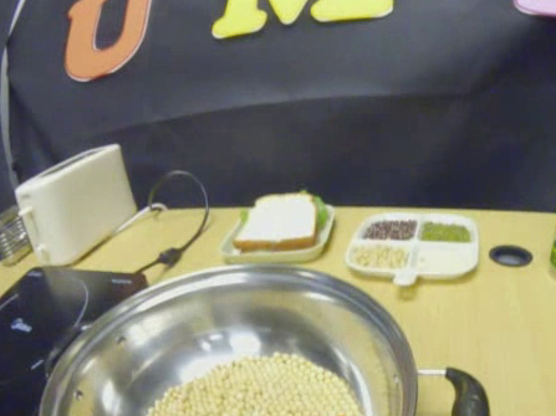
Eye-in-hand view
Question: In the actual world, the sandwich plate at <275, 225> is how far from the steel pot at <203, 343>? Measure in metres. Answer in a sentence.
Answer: The actual distance between the sandwich plate at <275, 225> and the steel pot at <203, 343> is close to 0.246 m.

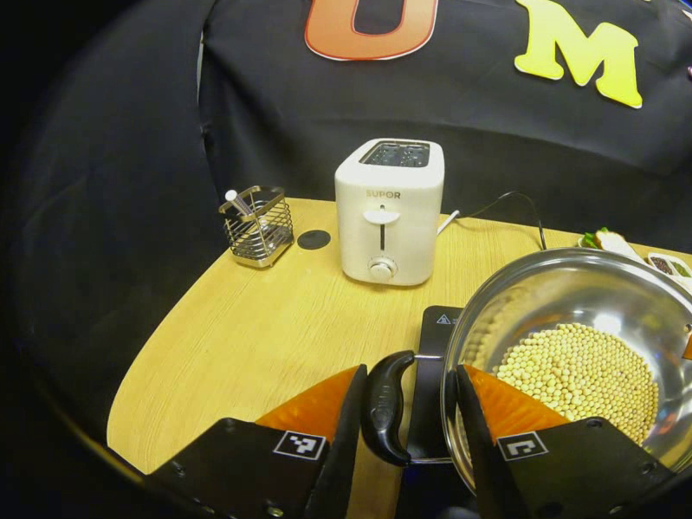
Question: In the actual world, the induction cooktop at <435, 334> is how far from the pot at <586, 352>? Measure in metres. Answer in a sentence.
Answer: The actual distance between the induction cooktop at <435, 334> and the pot at <586, 352> is close to 0.142 m.

